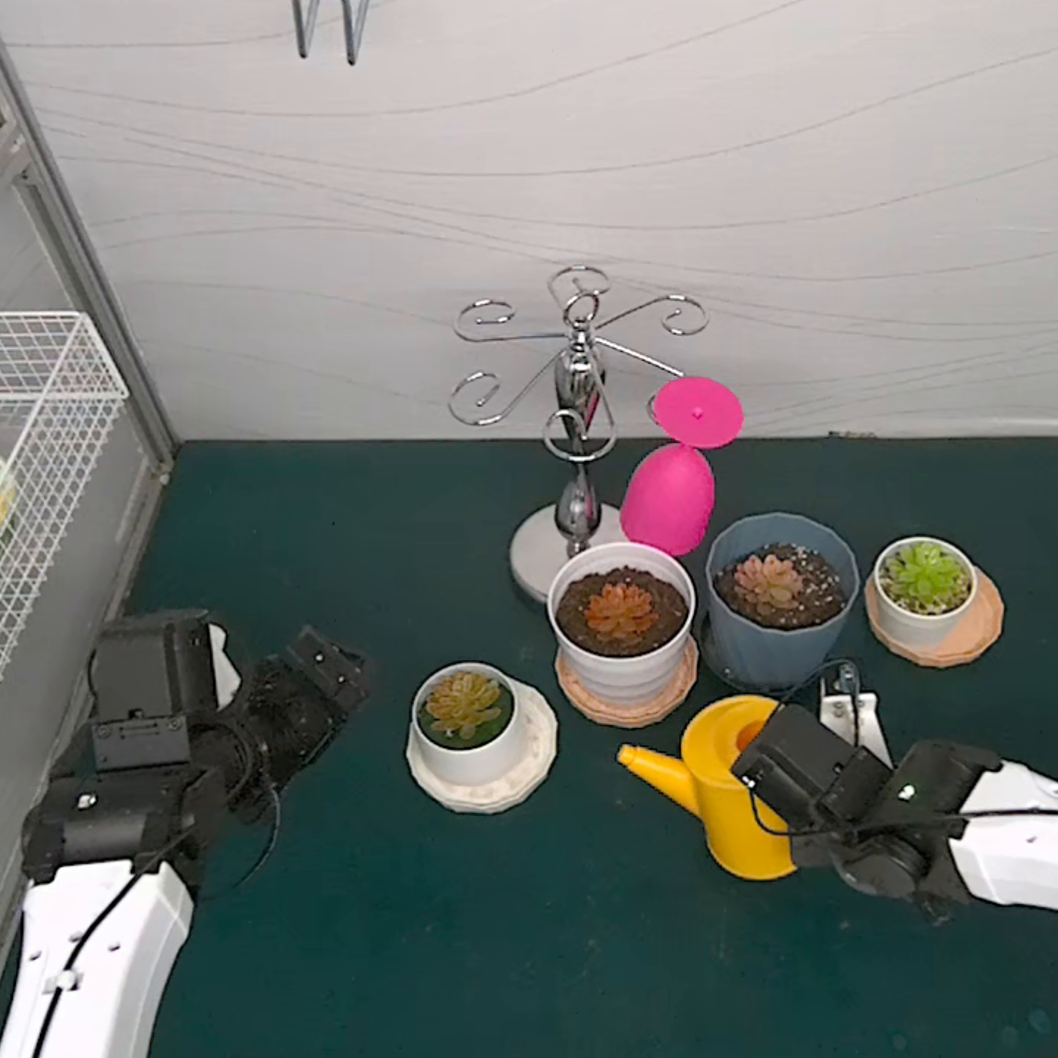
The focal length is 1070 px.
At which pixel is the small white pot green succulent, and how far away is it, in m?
(923, 583), 0.983 m
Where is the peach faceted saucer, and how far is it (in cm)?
(983, 621), 107.9 cm
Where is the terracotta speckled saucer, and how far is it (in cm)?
(615, 716), 99.8 cm
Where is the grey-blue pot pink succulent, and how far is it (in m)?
(776, 587), 0.980 m
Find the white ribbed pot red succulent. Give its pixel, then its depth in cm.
(622, 611), 95.8 cm
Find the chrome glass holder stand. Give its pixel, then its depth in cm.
(575, 364), 91.0 cm
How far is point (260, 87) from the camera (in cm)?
94.9
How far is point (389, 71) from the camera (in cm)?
92.7
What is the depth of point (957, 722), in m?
1.050
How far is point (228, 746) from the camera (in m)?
0.640
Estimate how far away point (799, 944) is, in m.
0.875
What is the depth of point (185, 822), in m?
0.540
